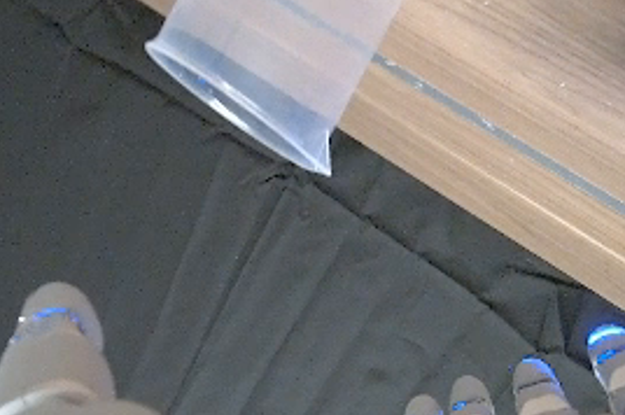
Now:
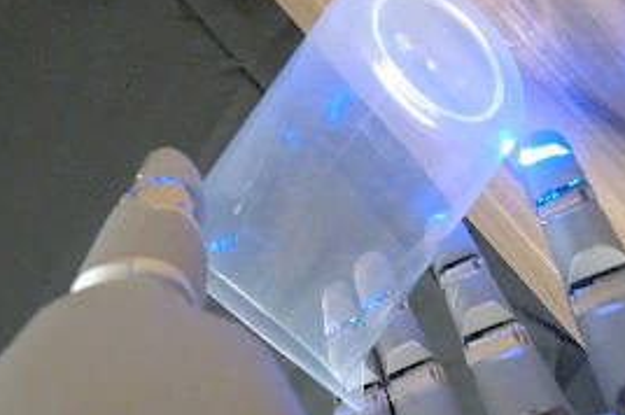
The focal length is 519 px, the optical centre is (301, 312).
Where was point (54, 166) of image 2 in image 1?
[75, 261]
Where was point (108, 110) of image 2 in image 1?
[113, 200]
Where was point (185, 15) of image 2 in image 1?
[164, 103]
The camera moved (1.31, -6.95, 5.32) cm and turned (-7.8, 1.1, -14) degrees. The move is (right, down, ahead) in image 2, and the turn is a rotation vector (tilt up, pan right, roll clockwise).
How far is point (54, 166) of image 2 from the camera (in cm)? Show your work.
Match in image 1: (75, 261)
Lens distortion: small, but non-square pixels can throw off triangulation
Estimated depth ≈ 63.0 cm
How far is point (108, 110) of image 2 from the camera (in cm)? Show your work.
Match in image 1: (113, 200)
Lens distortion: small, but non-square pixels can throw off triangulation
Estimated depth ≈ 59.4 cm
